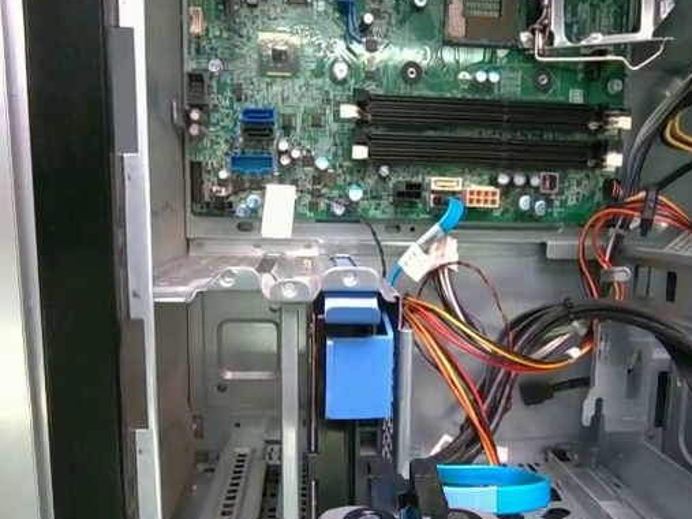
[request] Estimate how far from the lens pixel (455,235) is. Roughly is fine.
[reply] 13 inches
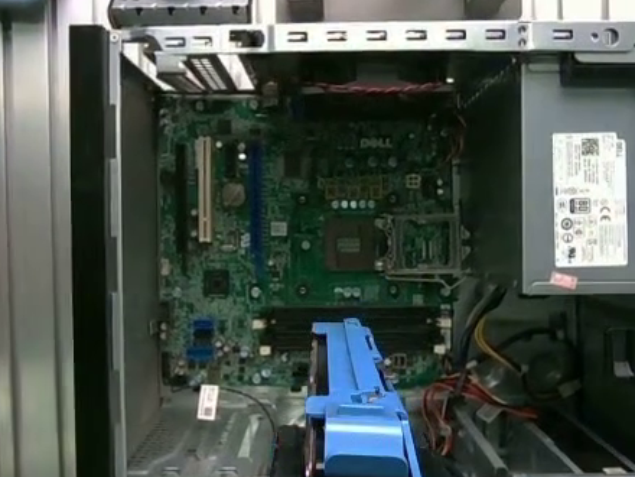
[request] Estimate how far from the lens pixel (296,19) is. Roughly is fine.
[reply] 19 inches
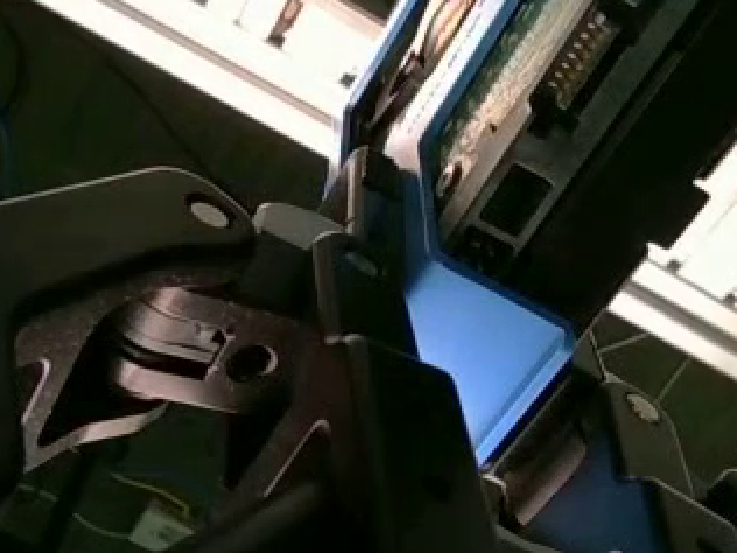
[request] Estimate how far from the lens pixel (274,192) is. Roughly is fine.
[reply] 54 inches
